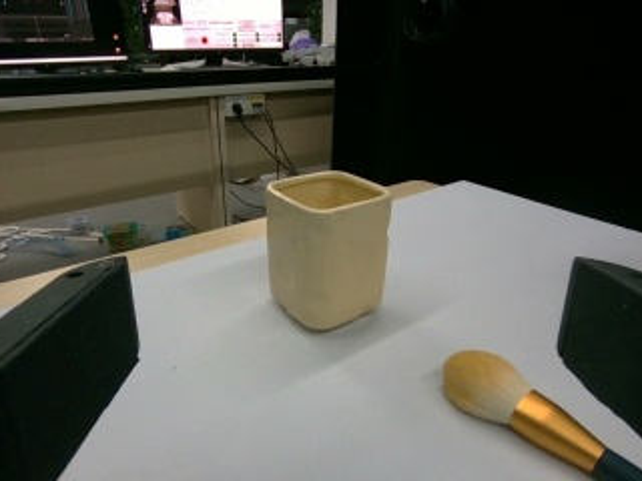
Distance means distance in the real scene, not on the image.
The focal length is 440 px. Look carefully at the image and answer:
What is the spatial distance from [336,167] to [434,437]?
1.404 m

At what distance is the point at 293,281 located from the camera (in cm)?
34.5

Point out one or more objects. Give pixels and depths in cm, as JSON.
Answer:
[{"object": "cup", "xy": [330, 247], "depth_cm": 31.6}, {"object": "table", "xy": [269, 399], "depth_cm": 29.0}, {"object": "brush", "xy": [530, 411], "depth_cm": 25.7}]

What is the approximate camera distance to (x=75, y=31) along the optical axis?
5.438ft

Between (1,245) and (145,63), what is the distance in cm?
109.0

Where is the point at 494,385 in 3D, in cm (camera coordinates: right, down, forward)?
(10.8, 9.1, 27.2)

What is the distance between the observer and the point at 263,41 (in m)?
1.955

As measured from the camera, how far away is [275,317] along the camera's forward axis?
14.73 inches

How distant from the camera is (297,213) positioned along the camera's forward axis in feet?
1.028

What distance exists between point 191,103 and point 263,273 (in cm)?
138.2

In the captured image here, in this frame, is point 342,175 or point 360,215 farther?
point 342,175

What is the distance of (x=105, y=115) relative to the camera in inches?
58.42

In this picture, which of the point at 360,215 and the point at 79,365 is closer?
the point at 79,365

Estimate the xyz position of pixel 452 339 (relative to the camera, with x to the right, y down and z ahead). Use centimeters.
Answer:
(10.6, 8.0, 35.4)

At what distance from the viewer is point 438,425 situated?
10.82 inches

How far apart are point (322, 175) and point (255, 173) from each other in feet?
5.072

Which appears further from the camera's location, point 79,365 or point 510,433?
point 510,433

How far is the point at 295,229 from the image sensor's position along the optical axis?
0.322m
